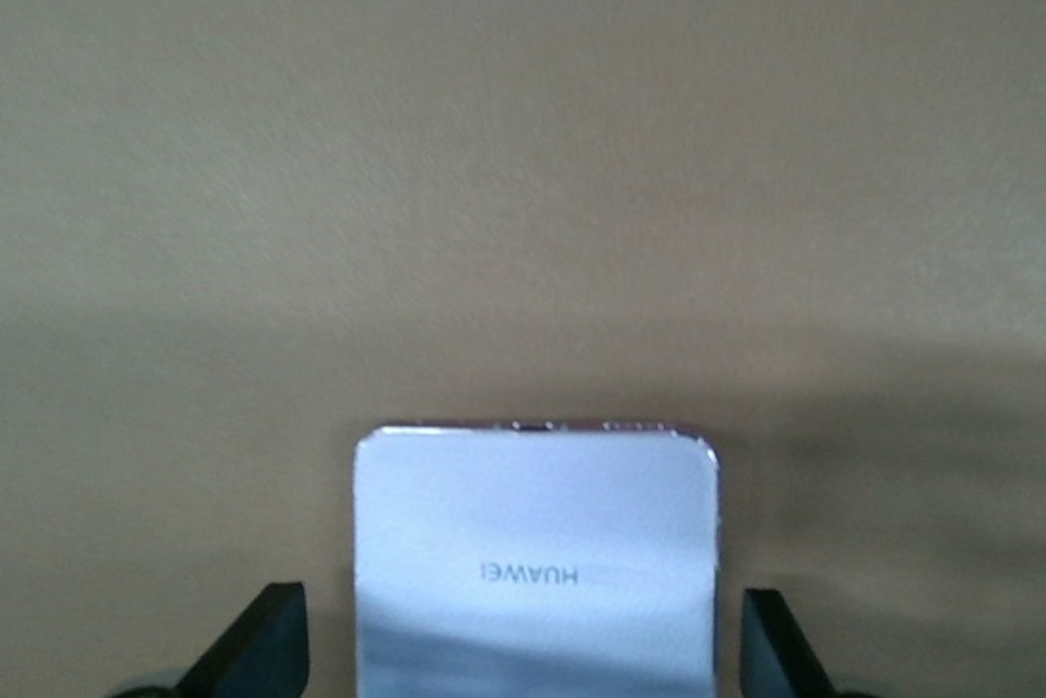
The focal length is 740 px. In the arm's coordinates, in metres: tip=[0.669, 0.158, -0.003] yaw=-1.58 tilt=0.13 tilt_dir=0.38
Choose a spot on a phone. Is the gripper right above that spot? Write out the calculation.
Phone: pixel (534, 559)
Where the gripper would land: (531, 606)
Offset right in the image ~ 0.003 m
Offset up in the image ~ 0.016 m
Image right, in the arm's axes = (cos(yaw), sin(yaw)) = (cos(-1.58), sin(-1.58)) = (-0.009, -1.000)
Image up, in the arm's axes = (-sin(yaw), cos(yaw)) = (1.000, -0.009)
Move = offset right * image right + offset up * image up = 0.003 * (-0.009, -1.000) + 0.016 * (1.000, -0.009) = (0.016, -0.003) m
New position = tip + move = (0.669, 0.158) + (0.016, -0.003) = (0.685, 0.155) m
Distance to move = sqrt(0.016**2 + (-0.003)**2) = 0.016 m
Lined up (within 0.02 m)? 0.016 < 0.02, so yes
